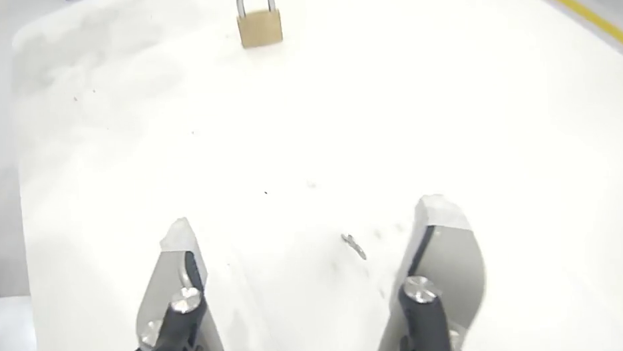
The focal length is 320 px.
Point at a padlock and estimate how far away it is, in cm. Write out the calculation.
Pixel: (259, 27)
Opposite edges: (237, 16), (277, 9)
Apparent size = √((277 − 237)² + (16 − 9)²) = 41 px
True size ≈ 4.1 cm
Distance from the camera = focal length × true size ÷ apparent size = 320 × 4.1 ÷ 41 = 32.0 cm
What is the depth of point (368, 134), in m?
0.275
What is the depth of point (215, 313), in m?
0.212
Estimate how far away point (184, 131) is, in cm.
29.5
